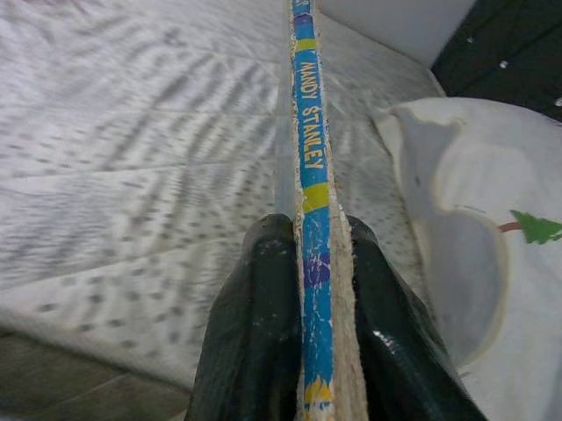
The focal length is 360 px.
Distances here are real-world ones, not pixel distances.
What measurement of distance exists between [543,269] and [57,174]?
1.356ft

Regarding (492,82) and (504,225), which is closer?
(504,225)

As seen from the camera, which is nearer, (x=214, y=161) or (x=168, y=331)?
(x=168, y=331)

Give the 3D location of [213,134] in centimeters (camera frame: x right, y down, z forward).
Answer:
(-8.6, -9.4, 44.4)

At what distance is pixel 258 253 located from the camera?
2.66 inches

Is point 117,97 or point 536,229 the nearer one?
point 536,229

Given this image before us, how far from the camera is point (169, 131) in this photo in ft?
1.35

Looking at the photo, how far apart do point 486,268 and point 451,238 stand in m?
0.06

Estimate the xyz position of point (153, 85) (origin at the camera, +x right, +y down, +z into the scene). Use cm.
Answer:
(-17.1, -16.4, 46.8)

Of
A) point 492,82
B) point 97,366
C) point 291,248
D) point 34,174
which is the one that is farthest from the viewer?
point 492,82

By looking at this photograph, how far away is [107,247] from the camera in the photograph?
0.906ft

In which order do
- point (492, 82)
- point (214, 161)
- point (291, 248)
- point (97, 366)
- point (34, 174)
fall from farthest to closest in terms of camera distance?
point (492, 82) → point (214, 161) → point (34, 174) → point (97, 366) → point (291, 248)

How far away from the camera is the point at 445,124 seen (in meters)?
0.51

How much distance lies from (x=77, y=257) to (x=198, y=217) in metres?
0.11

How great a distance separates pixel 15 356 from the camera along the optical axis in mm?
217

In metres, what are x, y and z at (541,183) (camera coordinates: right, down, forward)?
(0.264, -0.027, 0.361)

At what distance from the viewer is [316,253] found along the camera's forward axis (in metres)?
0.07

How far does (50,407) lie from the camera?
228mm

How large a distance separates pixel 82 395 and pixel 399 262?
338 millimetres

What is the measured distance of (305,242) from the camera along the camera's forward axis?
0.07m

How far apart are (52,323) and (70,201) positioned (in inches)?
4.21

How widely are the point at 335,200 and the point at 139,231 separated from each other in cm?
26.0

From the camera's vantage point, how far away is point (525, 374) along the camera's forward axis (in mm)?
242
